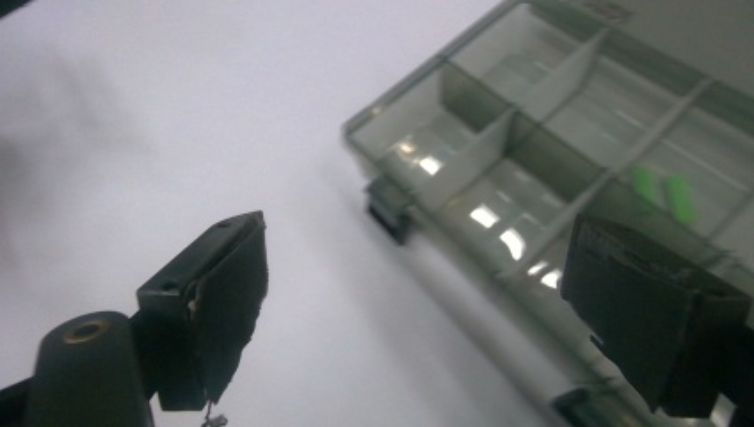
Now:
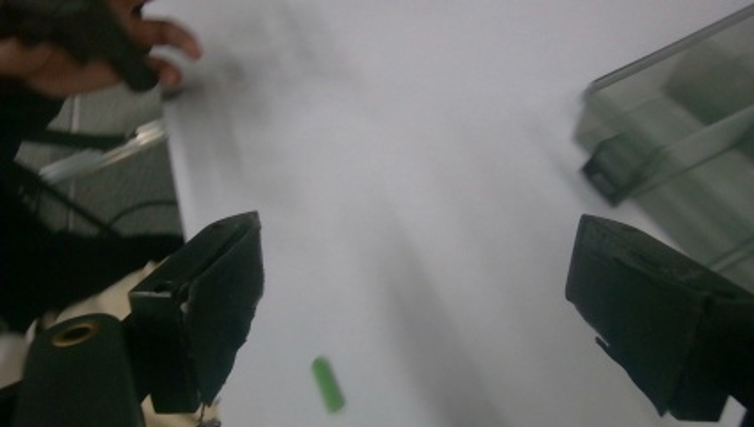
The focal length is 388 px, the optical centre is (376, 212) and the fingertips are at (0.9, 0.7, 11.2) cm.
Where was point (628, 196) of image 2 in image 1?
[412, 233]
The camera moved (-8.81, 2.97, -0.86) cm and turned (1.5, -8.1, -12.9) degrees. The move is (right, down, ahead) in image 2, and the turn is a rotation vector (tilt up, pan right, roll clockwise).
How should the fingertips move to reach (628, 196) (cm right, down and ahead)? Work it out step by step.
Same point in image 1: (412, 233)
Lens distortion: small
Without the rotation = (412, 233) rotated by (-1.5, 8.1, 12.9) degrees = (461, 258)
Parallax in x = 461 - 628 = -167 px
Pixels from centre = 461 - 376 = 85 px
Depth = (focal length × move right - pixels from centre × move ahead) / parallax = (388 × (-8.81) - 85 × (-0.86)) / (-167) = (-3418.28 - (-73.1)) / (-167) = -3345.18 / (-167) = 20.0 cm
Right of the camera = (x - centre x) × depth / focal length = (628 - 376) × 20.0 / 388 = 13.0 cm
Down from the camera = (y - centre y) × depth / focal length = (196 - 212) × 20.0 / 388 = -0.8 cm
From the fingertips = (right, down, depth) - fingertips = (13.0, -0.8, 20.0) - (0.9, 0.7, 11.2) = (12.1, -1.5, 8.8) cm
Would closing now pinch that exact spot? no
